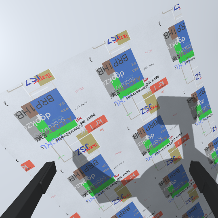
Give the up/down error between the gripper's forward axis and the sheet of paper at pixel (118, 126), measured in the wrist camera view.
Just 1.0 cm up.

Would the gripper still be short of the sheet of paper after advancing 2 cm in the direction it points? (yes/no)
Yes.

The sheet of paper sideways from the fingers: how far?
It's 0.5 cm to the left.

